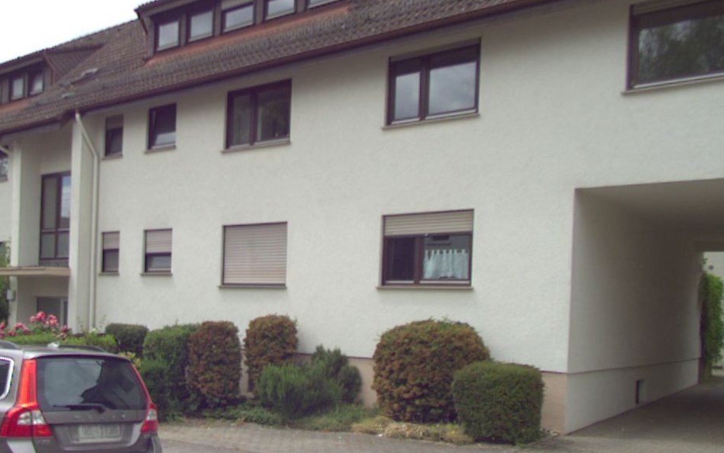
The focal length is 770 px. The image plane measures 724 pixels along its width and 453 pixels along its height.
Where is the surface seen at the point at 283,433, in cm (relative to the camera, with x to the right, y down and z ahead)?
(-127, 332, 1254)

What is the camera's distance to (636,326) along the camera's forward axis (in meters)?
15.3

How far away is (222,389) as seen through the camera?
1350 cm

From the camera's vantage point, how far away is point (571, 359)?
480 inches

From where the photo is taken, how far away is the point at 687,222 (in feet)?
53.1

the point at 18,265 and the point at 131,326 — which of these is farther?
the point at 18,265

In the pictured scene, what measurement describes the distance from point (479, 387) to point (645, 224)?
252 inches

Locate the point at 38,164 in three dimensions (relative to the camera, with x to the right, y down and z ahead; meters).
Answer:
(-8.50, -1.69, 19.55)

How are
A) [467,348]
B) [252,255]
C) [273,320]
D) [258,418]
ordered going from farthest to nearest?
[252,255] → [273,320] → [258,418] → [467,348]

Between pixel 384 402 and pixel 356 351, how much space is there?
5.46 feet

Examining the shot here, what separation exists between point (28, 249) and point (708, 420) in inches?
610

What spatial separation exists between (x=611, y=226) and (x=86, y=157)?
37.4 ft

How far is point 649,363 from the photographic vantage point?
16.1m

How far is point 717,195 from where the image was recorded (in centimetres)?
1303

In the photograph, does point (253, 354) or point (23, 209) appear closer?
point (253, 354)

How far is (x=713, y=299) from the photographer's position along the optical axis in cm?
2078

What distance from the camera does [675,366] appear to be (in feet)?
60.3

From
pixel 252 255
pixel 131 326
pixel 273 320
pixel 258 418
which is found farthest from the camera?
pixel 131 326

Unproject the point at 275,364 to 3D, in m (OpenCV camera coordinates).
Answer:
(-1.52, 2.39, 13.72)

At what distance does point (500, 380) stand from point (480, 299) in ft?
6.97

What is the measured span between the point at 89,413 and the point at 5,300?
1471 centimetres

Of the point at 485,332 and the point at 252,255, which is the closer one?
the point at 485,332

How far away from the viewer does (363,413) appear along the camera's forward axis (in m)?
12.7
